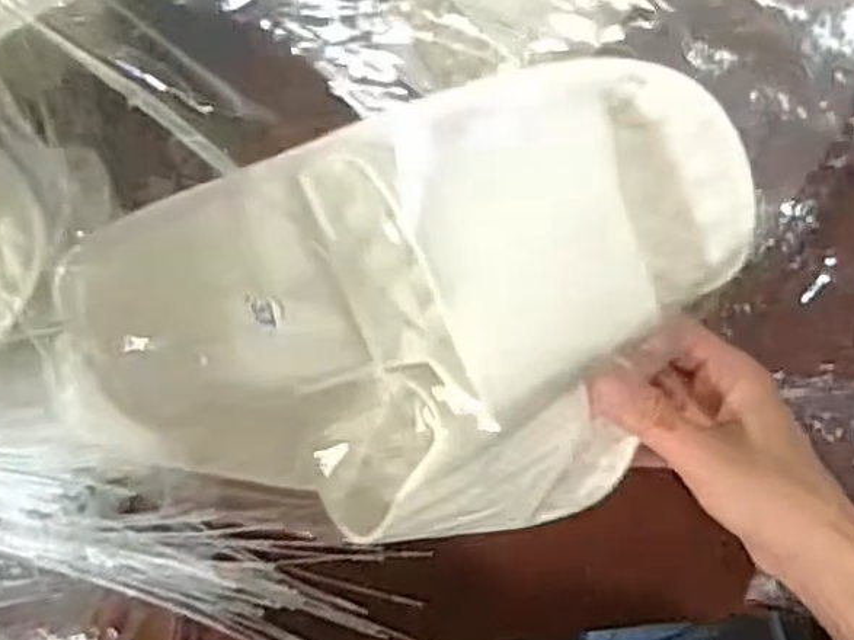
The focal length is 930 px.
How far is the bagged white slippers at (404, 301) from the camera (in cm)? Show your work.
Edges: (77, 408), (753, 178)
Physical size: about 27.7 cm
Apparent size = sqrt((753 - 77)^2 + (408 - 178)^2) = 714 px
Depth = focal length * physical size / apparent size = 930 * 27.7 / 714 = 36.1 cm
